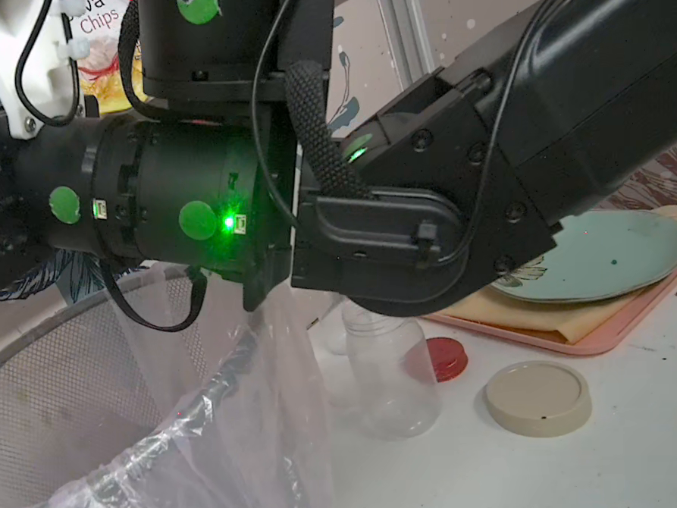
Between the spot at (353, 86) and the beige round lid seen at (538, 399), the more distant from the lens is the spot at (353, 86).
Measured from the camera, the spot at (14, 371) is 32.4 cm away.
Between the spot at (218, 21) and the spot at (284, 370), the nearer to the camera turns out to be the spot at (218, 21).
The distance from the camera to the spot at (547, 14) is 18.7 cm.
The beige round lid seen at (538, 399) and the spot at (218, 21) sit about 46.6 cm from each other.
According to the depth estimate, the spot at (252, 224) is 19.0 cm from the camera.
